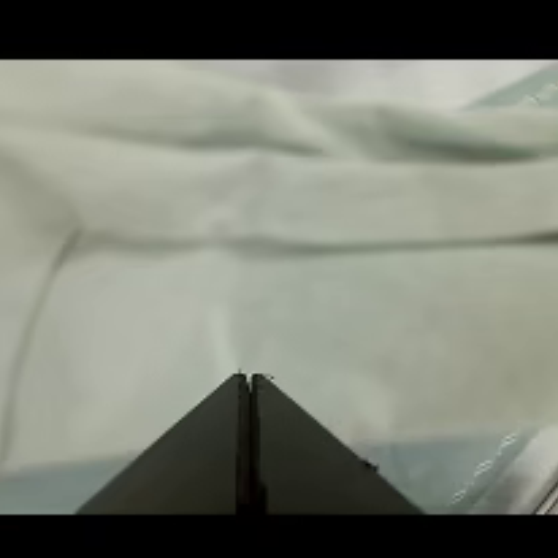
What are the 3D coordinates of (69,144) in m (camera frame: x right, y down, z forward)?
(-0.091, -0.058, 0.281)

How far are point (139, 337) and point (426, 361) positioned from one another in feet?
0.71

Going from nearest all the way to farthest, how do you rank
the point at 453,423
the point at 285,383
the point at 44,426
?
the point at 44,426
the point at 285,383
the point at 453,423

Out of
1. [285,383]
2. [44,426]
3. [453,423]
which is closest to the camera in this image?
[44,426]

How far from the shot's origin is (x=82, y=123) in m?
0.28

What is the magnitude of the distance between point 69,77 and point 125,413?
0.15 metres

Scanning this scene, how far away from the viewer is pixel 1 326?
0.864ft

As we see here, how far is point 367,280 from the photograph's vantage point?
402 mm

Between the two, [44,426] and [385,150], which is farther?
[385,150]

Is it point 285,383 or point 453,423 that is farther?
point 453,423

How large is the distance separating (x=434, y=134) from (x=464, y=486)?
24.9 centimetres

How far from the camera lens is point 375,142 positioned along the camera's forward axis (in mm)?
403

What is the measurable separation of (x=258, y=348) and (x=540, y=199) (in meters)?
0.30

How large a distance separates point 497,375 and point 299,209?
0.23 meters

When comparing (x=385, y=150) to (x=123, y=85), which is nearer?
(x=123, y=85)

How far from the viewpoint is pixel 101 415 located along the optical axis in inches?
11.47

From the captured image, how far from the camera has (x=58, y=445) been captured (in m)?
0.28

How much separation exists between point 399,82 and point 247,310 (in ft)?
0.60

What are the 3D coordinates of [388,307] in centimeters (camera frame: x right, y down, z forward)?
(6.9, 1.8, 41.5)

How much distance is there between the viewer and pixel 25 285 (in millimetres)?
270

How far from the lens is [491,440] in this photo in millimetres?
486

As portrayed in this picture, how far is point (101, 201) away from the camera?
0.29 metres

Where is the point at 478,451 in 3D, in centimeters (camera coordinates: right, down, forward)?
(14.5, 12.6, 47.7)
